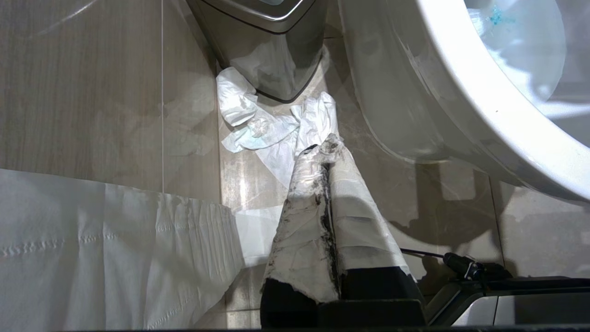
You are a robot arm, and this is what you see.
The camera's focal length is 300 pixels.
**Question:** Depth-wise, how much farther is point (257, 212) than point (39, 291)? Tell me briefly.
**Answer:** Point (257, 212) sits 60.0 cm further back.

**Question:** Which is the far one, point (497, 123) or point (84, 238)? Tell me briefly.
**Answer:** It would be point (497, 123).

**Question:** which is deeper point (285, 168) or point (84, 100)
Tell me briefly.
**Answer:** Point (285, 168) is deeper.

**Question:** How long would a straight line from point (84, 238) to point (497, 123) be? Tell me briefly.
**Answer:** It comes to 29.0 cm.

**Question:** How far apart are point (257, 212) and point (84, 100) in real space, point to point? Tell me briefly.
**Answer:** Roughly 46.2 cm.

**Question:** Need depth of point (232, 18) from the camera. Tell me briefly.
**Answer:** The depth is 47.0 cm.

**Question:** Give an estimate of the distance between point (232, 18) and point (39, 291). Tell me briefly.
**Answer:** Around 46.6 cm, point to point.

